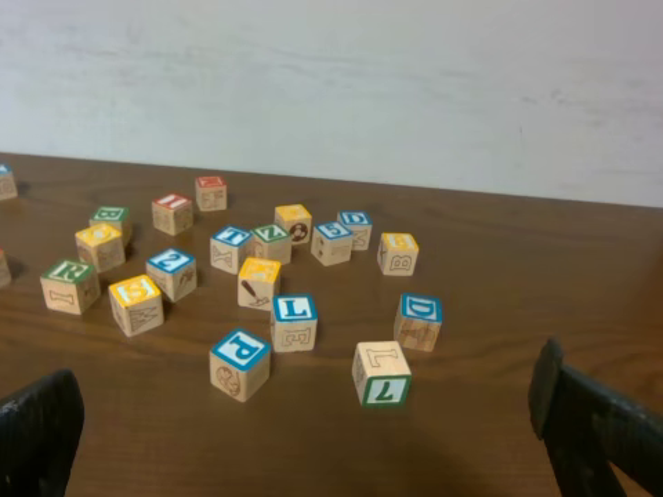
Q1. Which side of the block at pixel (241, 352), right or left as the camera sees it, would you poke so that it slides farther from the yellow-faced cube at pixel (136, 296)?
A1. left

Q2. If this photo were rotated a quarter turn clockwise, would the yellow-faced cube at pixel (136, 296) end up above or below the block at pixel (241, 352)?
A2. above

